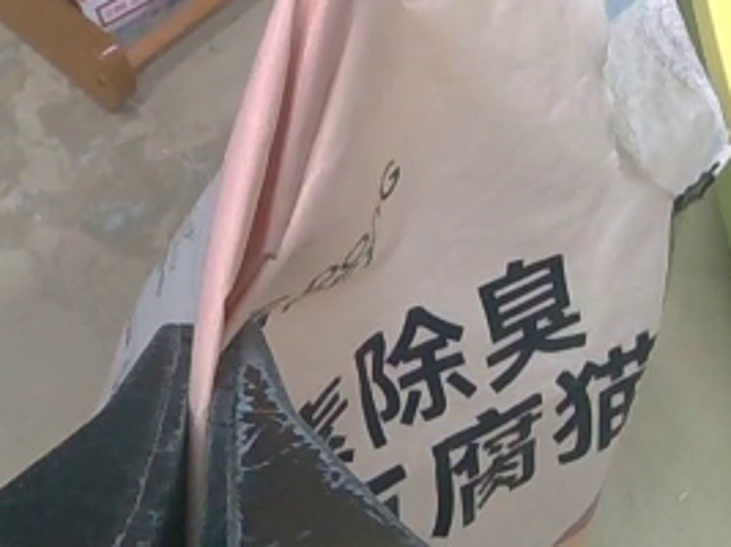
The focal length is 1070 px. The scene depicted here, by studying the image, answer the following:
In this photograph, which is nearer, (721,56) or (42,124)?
(721,56)

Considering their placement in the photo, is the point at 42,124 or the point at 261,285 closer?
the point at 261,285

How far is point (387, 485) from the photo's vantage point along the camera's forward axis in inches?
7.99

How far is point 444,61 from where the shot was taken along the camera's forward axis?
16.9cm

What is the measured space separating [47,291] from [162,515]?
345 millimetres

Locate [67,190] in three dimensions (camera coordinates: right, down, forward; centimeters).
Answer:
(-12.5, -3.5, 43.7)

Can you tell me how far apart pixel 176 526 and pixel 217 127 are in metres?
0.372

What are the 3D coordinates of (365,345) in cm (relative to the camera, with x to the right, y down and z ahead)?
(0.0, 1.2, 18.7)

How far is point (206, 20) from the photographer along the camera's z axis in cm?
46.6

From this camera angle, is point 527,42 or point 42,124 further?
point 42,124

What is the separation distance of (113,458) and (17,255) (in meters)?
0.345

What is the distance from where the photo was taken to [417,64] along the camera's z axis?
0.167 meters

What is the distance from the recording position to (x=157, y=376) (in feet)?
0.405

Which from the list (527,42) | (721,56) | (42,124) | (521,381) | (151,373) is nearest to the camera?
(151,373)

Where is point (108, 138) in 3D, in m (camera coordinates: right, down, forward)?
(-0.111, -0.058, 0.450)

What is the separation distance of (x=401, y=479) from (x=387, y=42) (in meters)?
0.087

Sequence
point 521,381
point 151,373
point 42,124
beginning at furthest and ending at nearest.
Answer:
point 42,124
point 521,381
point 151,373

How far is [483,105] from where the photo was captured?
17.7 cm

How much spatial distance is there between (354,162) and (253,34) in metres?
0.354

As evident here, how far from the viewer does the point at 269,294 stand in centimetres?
13.4

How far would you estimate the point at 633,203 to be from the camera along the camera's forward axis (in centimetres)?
20.6

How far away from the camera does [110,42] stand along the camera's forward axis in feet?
1.406

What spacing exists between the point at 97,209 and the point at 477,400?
10.51 inches
